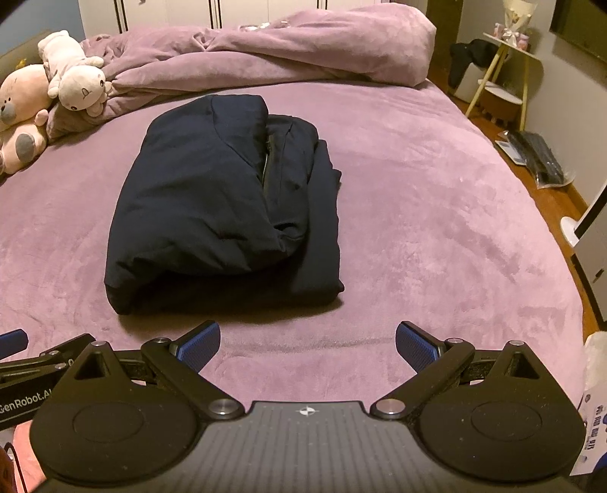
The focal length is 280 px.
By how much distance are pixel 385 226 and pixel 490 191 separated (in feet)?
0.71

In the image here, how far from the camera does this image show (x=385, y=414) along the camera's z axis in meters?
0.05

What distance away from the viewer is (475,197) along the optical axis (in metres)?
0.36

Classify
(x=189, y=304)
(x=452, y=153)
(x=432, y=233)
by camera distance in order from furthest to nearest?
(x=452, y=153), (x=432, y=233), (x=189, y=304)

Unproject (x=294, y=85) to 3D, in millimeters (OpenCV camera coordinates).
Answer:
(-30, -461, 670)

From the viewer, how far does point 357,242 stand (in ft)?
1.04

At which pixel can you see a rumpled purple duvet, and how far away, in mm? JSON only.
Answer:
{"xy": [266, 53], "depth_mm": 643}

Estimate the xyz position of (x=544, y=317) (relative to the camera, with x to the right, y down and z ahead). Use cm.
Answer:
(27.9, 7.2, 23.9)

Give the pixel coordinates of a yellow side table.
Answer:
(505, 48)

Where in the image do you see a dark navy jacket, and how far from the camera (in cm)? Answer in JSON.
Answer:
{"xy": [228, 212], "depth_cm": 22.5}

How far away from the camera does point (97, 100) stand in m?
0.60

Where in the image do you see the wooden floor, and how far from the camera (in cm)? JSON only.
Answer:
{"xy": [523, 174], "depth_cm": 130.1}

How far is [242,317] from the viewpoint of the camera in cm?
26.3

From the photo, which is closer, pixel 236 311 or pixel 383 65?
pixel 236 311

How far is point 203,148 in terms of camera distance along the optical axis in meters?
0.26

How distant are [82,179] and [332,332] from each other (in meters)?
0.62

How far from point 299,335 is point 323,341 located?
2.2 centimetres

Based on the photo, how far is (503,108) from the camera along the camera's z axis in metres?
1.52

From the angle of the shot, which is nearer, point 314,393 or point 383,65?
point 314,393

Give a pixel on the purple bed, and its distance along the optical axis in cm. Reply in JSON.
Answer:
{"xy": [436, 228], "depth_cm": 32.4}

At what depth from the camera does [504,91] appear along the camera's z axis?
147.2 centimetres

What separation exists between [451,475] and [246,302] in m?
0.23
